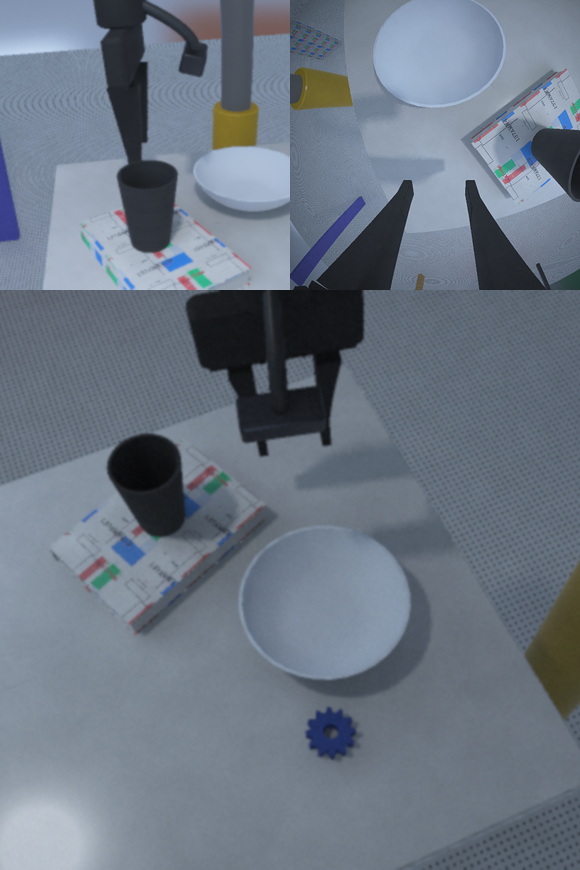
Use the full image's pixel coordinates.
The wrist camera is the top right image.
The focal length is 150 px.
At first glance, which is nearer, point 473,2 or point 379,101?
point 473,2

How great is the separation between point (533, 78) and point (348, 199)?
1.806 m

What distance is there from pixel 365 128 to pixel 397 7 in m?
0.201

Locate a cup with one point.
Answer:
[565,155]

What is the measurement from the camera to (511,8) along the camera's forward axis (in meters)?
0.131

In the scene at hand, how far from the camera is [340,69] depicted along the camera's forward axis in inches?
41.51

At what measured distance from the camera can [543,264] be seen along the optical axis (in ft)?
4.400

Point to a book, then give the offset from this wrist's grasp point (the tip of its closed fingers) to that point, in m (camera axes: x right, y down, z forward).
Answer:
(521, 130), offset (0.100, -0.060, 0.016)

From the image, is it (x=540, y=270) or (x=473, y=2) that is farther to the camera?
(x=540, y=270)

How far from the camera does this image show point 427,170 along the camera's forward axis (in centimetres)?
20.9

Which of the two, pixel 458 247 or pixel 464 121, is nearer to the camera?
pixel 464 121

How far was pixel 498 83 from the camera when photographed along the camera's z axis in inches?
6.58

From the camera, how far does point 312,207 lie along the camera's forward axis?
63.66 inches

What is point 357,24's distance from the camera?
16.9 centimetres

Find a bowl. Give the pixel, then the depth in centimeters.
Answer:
(439,52), 16.5 centimeters

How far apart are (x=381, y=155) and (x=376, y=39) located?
0.535ft

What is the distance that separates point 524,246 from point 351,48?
2.143 m

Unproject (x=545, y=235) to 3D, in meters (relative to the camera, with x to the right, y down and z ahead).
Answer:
(1.307, 1.125, 1.180)

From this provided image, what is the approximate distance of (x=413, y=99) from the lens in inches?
6.07

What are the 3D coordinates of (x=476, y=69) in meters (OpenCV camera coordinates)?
(0.049, -0.092, 0.155)
